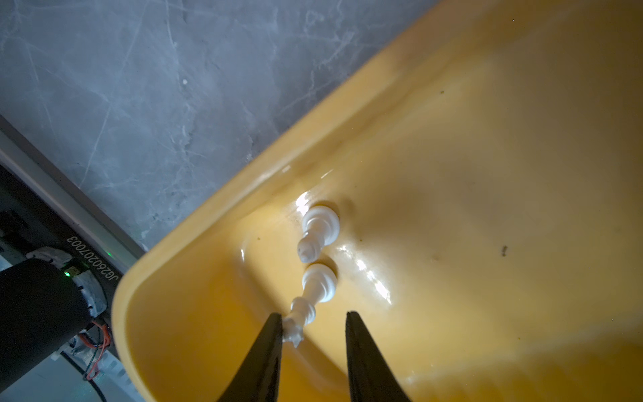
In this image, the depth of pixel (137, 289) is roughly 7.4 centimetres.
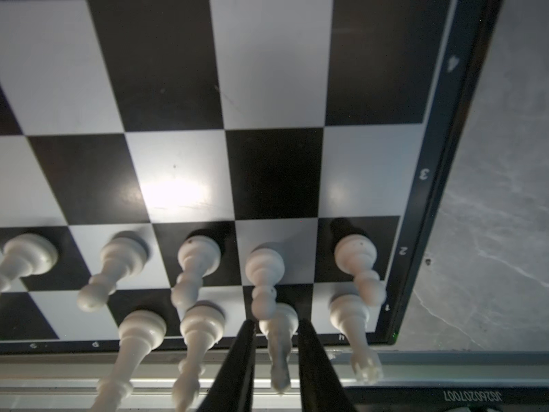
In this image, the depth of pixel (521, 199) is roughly 10.4 centimetres.
